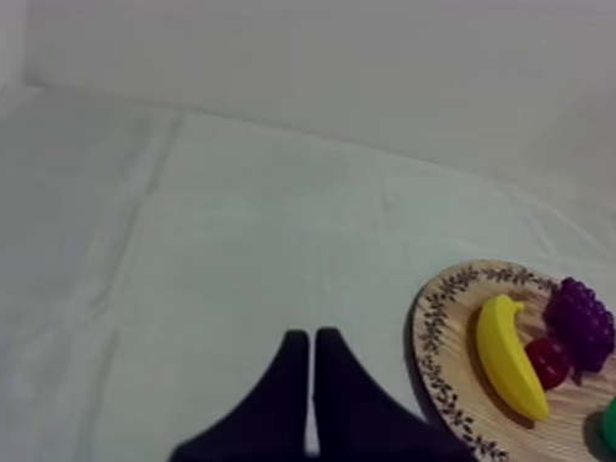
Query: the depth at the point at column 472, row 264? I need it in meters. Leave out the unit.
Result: 0.492
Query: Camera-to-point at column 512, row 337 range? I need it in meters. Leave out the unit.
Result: 0.370
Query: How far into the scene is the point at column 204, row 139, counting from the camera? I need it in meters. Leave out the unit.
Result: 0.595
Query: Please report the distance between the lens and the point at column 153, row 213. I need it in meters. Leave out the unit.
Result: 0.448
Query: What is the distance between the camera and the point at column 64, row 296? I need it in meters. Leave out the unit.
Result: 0.333
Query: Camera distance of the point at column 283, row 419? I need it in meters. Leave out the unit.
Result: 0.077
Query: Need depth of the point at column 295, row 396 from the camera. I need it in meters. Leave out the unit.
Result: 0.088
